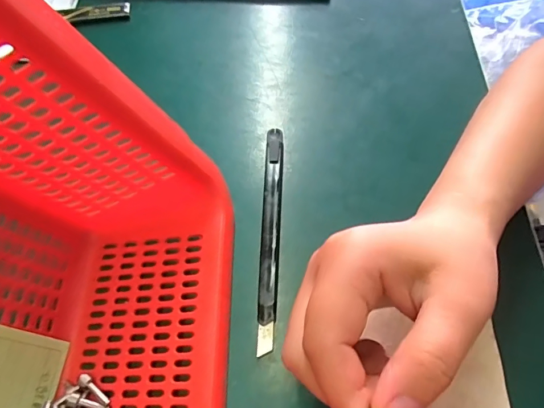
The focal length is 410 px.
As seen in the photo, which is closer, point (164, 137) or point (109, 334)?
point (164, 137)

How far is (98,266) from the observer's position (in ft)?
0.885

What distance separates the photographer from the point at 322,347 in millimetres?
152

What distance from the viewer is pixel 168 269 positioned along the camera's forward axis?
257 mm

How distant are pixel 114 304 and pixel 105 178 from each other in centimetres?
7.8

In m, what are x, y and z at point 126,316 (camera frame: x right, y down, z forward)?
(-0.088, 0.068, 0.250)

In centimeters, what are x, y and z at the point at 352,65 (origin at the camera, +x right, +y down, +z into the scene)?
(6.5, -11.2, 33.4)

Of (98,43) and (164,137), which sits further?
(98,43)

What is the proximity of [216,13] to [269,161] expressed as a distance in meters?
0.169

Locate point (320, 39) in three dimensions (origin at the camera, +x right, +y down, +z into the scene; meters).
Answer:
(0.041, -0.139, 0.349)

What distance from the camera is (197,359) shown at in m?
0.228

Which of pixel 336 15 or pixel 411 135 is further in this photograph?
pixel 336 15

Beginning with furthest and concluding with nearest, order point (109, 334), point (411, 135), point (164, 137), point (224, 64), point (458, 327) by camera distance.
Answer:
point (224, 64)
point (411, 135)
point (109, 334)
point (164, 137)
point (458, 327)

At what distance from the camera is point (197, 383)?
8.77 inches

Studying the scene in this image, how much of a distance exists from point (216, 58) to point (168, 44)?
0.049 meters

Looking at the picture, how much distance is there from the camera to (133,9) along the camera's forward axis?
0.377 meters

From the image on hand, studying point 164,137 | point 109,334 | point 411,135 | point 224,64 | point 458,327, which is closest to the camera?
point 458,327

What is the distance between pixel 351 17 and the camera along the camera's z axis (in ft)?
1.188

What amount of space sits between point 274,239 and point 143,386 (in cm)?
11.3

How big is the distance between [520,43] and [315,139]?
1.816ft

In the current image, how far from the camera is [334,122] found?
0.312m

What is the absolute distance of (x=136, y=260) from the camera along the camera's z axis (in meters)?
0.266

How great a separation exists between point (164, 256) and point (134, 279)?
0.077 feet
